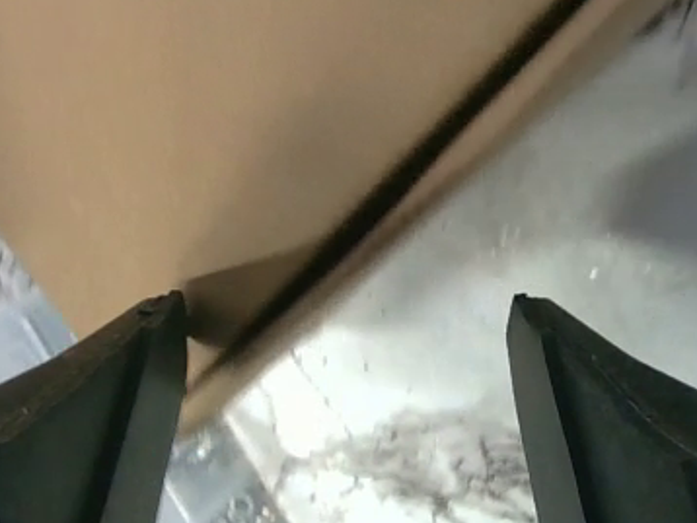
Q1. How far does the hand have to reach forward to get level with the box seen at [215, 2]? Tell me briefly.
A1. Approx. 2.4 cm.

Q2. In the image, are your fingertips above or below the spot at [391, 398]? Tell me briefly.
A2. The fingertips appear above the spot at [391, 398] in the image.

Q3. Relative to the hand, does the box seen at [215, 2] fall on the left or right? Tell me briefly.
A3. Confirmed: left.

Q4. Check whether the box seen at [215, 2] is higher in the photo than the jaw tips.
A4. Yes.

